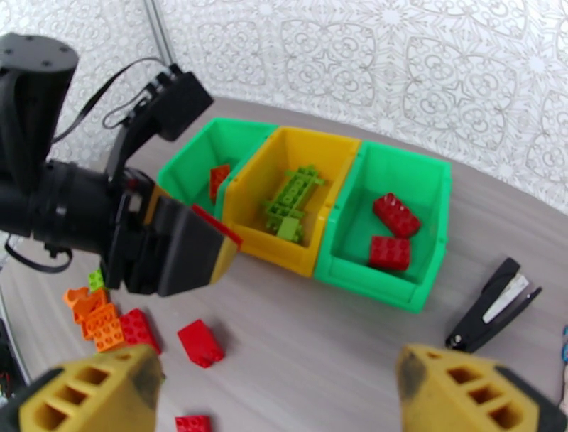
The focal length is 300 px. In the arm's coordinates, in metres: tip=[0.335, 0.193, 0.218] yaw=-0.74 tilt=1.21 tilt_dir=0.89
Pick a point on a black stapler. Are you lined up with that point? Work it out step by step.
Black stapler: pixel (495, 308)
Where the gripper would land, going straight down: (317, 408)
Offset right in the picture: about 0.208 m
Offset up in the picture: about 0.067 m
Picture right, in the arm's axes = (cos(yaw), sin(yaw)) = (cos(-0.74), sin(-0.74)) = (0.738, -0.674)
Picture up, in the arm's axes = (-sin(yaw), cos(yaw)) = (0.674, 0.738)
Move = offset right * picture right + offset up * picture up = 0.208 * (0.738, -0.674) + 0.067 * (0.674, 0.738) = (0.199, -0.091) m
New position = tip + move = (0.335, 0.193) + (0.199, -0.091) = (0.534, 0.102) m
Length of the move = sqrt(0.199^2 + (-0.091)^2) = 0.219 m
Lined up (within 0.02 m)? 0.219 >= 0.02, so no
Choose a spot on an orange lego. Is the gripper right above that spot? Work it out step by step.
Orange lego: pixel (216, 173)
Where the gripper would land, going straight down: (317, 408)
Offset right in the picture: about -0.131 m
Offset up in the picture: about 0.327 m
Picture right, in the arm's axes = (cos(yaw), sin(yaw)) = (cos(-0.74), sin(-0.74)) = (0.738, -0.674)
Picture up, in the arm's axes = (-sin(yaw), cos(yaw)) = (0.674, 0.738)
Move = offset right * picture right + offset up * picture up = -0.131 * (0.738, -0.674) + 0.327 * (0.674, 0.738) = (0.124, 0.330) m
New position = tip + move = (0.335, 0.193) + (0.124, 0.330) = (0.459, 0.523) m
Length of the move = sqrt(0.124^2 + 0.330^2) = 0.353 m
Lined up (within 0.02 m)? 0.353 >= 0.02, so no
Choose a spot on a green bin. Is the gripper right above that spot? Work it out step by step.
Green bin: pixel (419, 179)
Where the gripper would land, going straight down: (317, 408)
Offset right in the picture: about 0.152 m
Offset up in the picture: about 0.246 m
Picture right, in the arm's axes = (cos(yaw), sin(yaw)) = (cos(-0.74), sin(-0.74)) = (0.738, -0.674)
Picture up, in the arm's axes = (-sin(yaw), cos(yaw)) = (0.674, 0.738)
Move = offset right * picture right + offset up * picture up = 0.152 * (0.738, -0.674) + 0.246 * (0.674, 0.738) = (0.278, 0.079) m
New position = tip + move = (0.335, 0.193) + (0.278, 0.079) = (0.613, 0.272) m
Length of the move = sqrt(0.278^2 + 0.079^2) = 0.289 m
Lined up (within 0.02 m)? 0.289 >= 0.02, so no
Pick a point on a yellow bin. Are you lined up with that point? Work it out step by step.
Yellow bin: pixel (292, 149)
Where the gripper would land, going straight down: (317, 408)
Offset right in the picture: about -0.009 m
Offset up in the picture: about 0.329 m
Picture right, in the arm's axes = (cos(yaw), sin(yaw)) = (cos(-0.74), sin(-0.74)) = (0.738, -0.674)
Picture up, in the arm's axes = (-sin(yaw), cos(yaw)) = (0.674, 0.738)
Move = offset right * picture right + offset up * picture up = -0.009 * (0.738, -0.674) + 0.329 * (0.674, 0.738) = (0.215, 0.249) m
New position = tip + move = (0.335, 0.193) + (0.215, 0.249) = (0.550, 0.442) m
Length of the move = sqrt(0.215^2 + 0.249^2) = 0.329 m
Lined up (within 0.02 m)? 0.329 >= 0.02, so no
